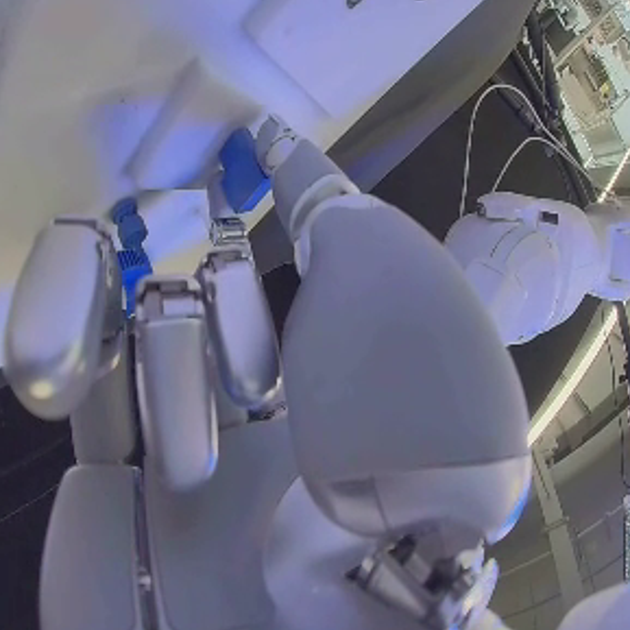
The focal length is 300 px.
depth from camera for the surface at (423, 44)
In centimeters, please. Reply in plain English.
The surface at (423, 44) sits about 16.3 cm away.
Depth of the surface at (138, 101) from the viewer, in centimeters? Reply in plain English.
7.3 cm, roughly.
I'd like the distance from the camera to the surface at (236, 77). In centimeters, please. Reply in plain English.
It's roughly 9.4 cm from the lens.
